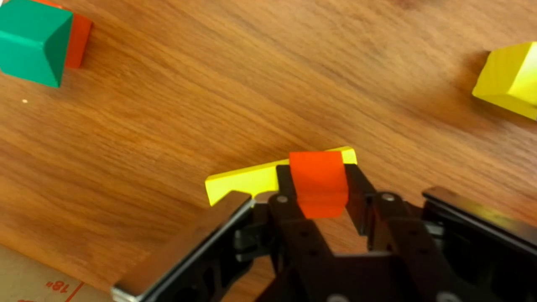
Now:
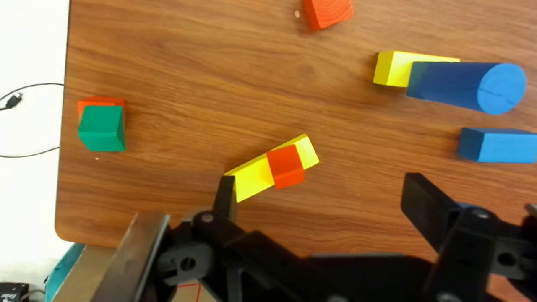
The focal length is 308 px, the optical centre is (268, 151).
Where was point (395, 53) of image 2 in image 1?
[535, 44]
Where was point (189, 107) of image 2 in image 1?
[185, 59]
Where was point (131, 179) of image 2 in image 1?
[67, 148]
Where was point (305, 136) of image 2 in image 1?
[349, 150]
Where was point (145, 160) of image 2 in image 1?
[96, 123]
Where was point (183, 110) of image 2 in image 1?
[174, 62]
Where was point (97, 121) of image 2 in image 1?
[20, 19]
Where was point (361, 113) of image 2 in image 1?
[441, 137]
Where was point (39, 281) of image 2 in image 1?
out of view
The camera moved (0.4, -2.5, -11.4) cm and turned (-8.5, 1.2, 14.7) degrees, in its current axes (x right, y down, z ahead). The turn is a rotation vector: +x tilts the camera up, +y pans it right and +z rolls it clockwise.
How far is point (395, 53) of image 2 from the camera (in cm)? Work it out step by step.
In image 1: (535, 44)
Lens distortion: small
Corrected for the turn = (535, 44) rotated by (8.5, -1.2, -14.7) degrees = (501, -77)
Parallax in y = -77 - 53 = -130 px
Pixels from centre = -77 - 151 = -228 px
Depth = (focal length × move down - pixels from centre × move ahead) / parallax = (308 × (-2.5) - (-228) × (-11.4)) / (-130) = (-770 - 2599.2) / (-130) = -3369.2 / (-130) = 25.9 cm
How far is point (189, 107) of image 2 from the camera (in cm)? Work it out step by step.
In image 1: (185, 59)
Lens distortion: small
Corrected for the turn = (185, 59) rotated by (8.5, -1.2, -14.7) degrees = (146, 33)
Parallax in y = 33 - 107 = -74 px
Pixels from centre = 33 - 151 = -118 px
Depth = (focal length × move down - pixels from centre × move ahead) / parallax = (308 × (-2.5) - (-118) × (-11.4)) / (-74) = (-770 - 1345.2) / (-74) = -2115.2 / (-74) = 28.6 cm
